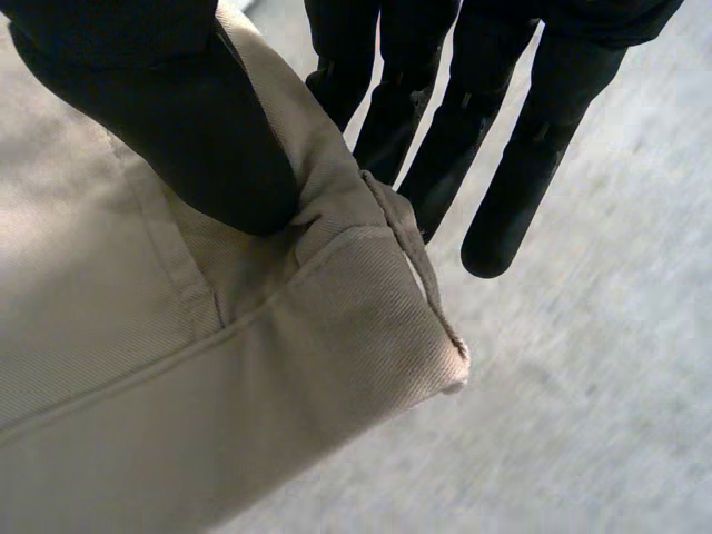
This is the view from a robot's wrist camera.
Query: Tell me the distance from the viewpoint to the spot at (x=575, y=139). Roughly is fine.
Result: 711 millimeters
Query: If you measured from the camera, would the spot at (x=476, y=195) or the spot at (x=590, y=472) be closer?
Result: The spot at (x=590, y=472)
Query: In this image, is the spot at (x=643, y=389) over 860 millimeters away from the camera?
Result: No
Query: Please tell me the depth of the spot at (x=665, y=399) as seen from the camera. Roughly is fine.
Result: 583 millimeters
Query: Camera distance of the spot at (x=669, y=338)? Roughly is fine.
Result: 604 millimeters
